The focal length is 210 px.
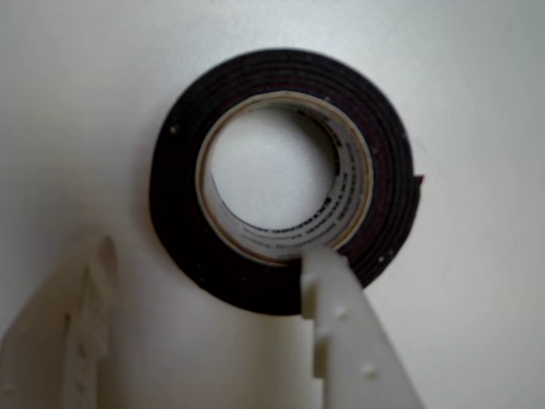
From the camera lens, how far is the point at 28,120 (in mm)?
117

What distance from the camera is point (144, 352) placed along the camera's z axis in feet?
0.438

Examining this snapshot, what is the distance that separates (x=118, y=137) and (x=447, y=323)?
0.812 ft

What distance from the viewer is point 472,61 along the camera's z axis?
13.2cm

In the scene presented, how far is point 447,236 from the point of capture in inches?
5.57

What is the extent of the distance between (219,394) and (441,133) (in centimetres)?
22.4

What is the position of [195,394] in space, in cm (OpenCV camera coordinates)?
(-4.6, 12.5, 13.6)

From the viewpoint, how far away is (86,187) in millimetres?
123

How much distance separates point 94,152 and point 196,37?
8.8 cm

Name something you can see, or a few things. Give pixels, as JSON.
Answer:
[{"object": "red roll", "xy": [183, 247]}]

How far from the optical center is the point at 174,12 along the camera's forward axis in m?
0.116

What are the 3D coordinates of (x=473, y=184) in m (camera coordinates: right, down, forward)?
(0.139, -0.013, 0.140)

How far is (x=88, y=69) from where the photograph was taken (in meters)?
0.116

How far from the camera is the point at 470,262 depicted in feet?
0.473

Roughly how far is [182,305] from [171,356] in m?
0.034
